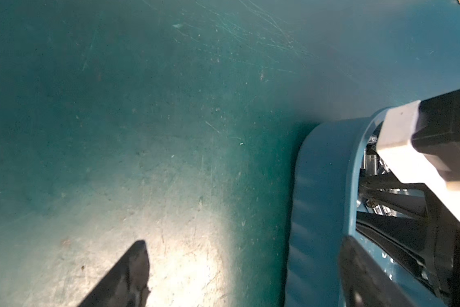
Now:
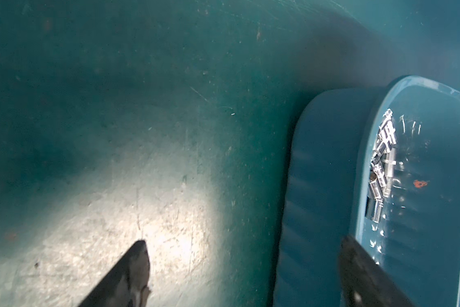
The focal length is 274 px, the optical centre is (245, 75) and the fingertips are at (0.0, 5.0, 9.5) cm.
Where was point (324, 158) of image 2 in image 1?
[321, 181]
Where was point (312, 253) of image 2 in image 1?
[315, 269]
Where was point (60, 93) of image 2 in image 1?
[106, 128]
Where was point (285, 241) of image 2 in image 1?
[291, 261]
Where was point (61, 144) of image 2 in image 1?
[105, 168]
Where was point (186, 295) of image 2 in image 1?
out of view
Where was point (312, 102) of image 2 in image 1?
[311, 133]
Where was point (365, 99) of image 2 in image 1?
[351, 127]
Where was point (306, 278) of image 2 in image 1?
[311, 294]
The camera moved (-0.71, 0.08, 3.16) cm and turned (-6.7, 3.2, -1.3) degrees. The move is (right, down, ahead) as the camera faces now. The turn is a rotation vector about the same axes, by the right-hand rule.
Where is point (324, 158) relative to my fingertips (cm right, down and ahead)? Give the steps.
In image 1: (321, 181)
Lens distortion: small
Corrected for the turn = (321, 181) rotated by (6.7, -3.2, 1.3) degrees = (300, 146)
Shift in x = 300 - 324 = -24 px
Pixels from centre = 300 - 245 = 55 px
Depth = (focal length × move right - pixels from centre × move ahead) / shift = (274 × (-0.71) - 55 × 3.16) / (-24) = (-194.54 - 173.8) / (-24) = -368.34 / (-24) = 15.3 cm
Right of the camera ≈ 4.4 cm
Down from the camera ≈ 4.4 cm
Offset = (right, down, depth) - fingertips = (4.4, 4.4, 15.3) - (0.0, 5.0, 9.5) = (4.4, -0.6, 5.8) cm
Would the fingertips close on that exact spot? no
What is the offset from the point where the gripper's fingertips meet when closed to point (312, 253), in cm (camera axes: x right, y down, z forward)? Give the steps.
In image 1: (315, 269)
Lens distortion: small
Corrected for the turn = (315, 269) rotated by (6.7, -3.2, 1.3) degrees = (291, 224)
Shift in y = 224 - 253 = -29 px
Pixels from centre = 224 - 75 = 149 px
Depth = (focal length × move down - pixels from centre × move ahead) / shift = (274 × 0.08 - 149 × 3.16) / (-29) = (21.92 - 470.84) / (-29) = -448.92 / (-29) = 15.5 cm
Right of the camera ≈ 3.8 cm
Down from the camera ≈ 9.4 cm
Offset = (right, down, depth) - fingertips = (3.8, 9.4, 15.5) - (0.0, 5.0, 9.5) = (3.8, 4.4, 6.0) cm
Would the fingertips close on that exact spot? no
